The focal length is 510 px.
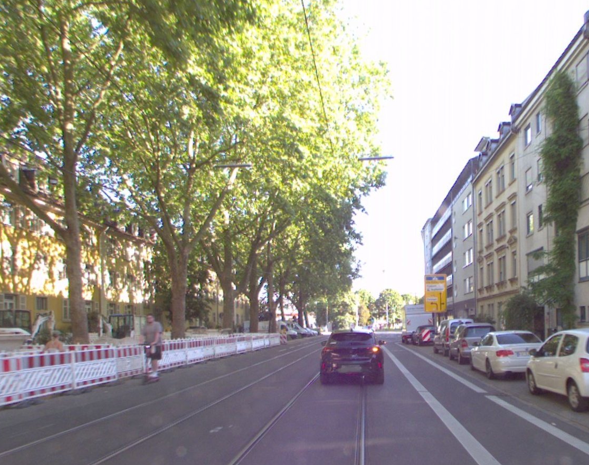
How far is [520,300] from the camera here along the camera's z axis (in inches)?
1052

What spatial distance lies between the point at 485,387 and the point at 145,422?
8138 millimetres

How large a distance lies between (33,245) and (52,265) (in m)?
2.30

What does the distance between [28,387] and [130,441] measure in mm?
6052

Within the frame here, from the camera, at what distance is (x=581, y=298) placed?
75.0 feet

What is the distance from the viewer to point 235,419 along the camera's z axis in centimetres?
814

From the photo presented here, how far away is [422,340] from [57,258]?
87.6ft

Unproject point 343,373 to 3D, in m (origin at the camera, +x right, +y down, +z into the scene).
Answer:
(1.27, 3.46, 12.29)

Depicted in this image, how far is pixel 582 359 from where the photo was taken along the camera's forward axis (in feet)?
26.9

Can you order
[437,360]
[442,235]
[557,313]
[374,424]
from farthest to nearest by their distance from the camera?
[442,235] > [557,313] > [437,360] > [374,424]

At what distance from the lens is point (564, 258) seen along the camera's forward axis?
24231mm

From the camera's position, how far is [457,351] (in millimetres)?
19380

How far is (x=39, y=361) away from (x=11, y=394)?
1.27 meters

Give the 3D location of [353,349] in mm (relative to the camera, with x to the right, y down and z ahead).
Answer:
(1544, 2897, 12427)

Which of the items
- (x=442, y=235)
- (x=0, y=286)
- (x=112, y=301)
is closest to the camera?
(x=0, y=286)

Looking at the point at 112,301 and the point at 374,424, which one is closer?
the point at 374,424

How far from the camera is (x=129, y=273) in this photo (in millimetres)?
51611

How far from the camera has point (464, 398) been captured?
9.93 meters

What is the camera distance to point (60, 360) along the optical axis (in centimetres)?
1298

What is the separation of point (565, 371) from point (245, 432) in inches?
233

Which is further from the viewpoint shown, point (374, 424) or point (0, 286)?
point (0, 286)

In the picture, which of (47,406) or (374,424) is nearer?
(374,424)

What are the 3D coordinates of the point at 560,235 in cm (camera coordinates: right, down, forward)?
(1350, 11, 2460)
